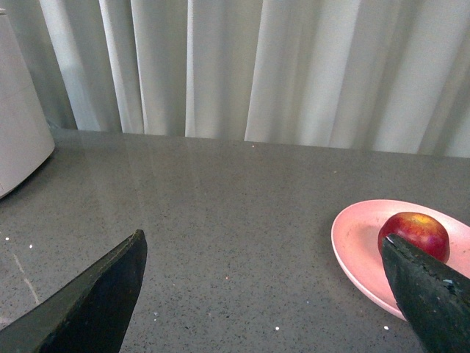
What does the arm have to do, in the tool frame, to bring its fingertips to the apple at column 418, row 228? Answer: Go 21.9 cm right, 16.1 cm down and 20.4 cm forward.
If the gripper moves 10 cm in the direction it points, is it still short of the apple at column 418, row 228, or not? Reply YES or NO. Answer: YES.
